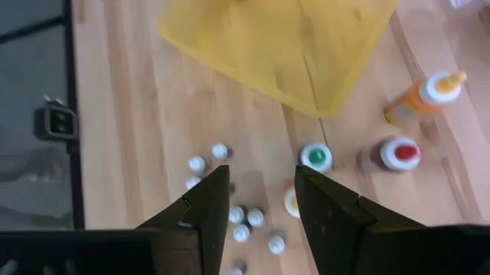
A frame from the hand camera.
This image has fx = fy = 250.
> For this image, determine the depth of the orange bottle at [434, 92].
Somewhere near 21.7 centimeters.
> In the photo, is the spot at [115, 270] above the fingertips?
No.
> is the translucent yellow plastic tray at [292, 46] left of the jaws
No
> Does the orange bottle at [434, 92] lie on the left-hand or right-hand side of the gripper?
Pretty sure it's right.
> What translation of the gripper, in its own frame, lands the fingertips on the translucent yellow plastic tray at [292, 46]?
Move 5.7 centimeters to the right, 5.1 centimeters up and 27.6 centimeters forward.
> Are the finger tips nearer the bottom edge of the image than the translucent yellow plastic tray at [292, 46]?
Yes.
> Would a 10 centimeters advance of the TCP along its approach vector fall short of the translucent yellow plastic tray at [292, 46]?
Yes
